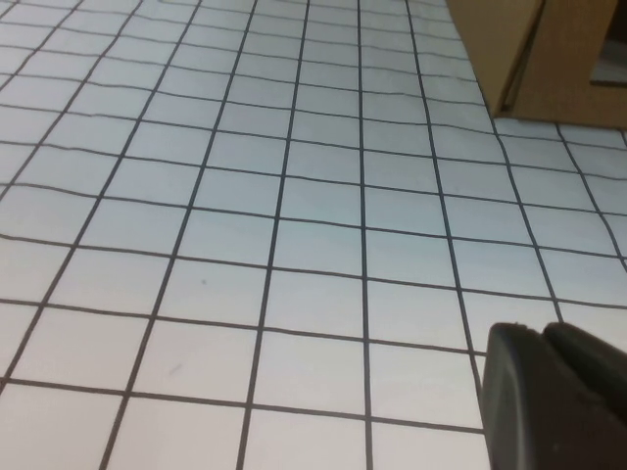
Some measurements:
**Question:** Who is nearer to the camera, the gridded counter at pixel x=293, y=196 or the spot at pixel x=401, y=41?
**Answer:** gridded counter at pixel x=293, y=196

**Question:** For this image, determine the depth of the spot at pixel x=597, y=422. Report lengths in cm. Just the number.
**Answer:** 8

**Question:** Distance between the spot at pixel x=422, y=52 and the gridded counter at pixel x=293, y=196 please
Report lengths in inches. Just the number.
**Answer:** 9

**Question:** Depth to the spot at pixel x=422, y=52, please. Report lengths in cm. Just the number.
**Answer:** 50

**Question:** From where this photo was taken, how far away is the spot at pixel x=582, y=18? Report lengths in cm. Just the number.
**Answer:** 37

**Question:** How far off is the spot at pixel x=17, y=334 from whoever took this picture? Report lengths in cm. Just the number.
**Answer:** 25

